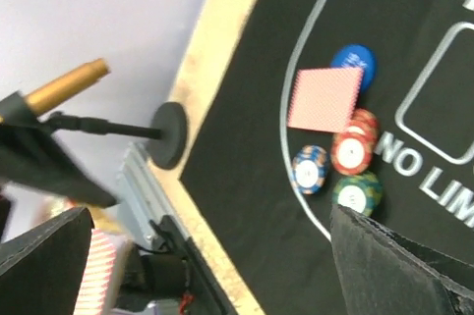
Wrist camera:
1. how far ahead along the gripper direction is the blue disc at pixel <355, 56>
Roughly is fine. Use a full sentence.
For the fingertips to be even with the blue disc at pixel <355, 56>, the arm must advance 268 millimeters.
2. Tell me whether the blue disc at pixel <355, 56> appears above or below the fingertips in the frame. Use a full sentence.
The blue disc at pixel <355, 56> appears above the fingertips in the frame.
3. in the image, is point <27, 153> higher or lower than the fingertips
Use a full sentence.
Point <27, 153> is higher in the image.
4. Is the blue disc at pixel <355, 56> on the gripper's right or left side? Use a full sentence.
With the gripper as reference, the blue disc at pixel <355, 56> sits to the right.
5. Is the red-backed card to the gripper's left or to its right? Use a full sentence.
Relative to the end effector, the red-backed card falls on the right.
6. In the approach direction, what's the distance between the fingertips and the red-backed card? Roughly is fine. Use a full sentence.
The gripper's remaining advance to be level with the red-backed card is 264 millimeters.
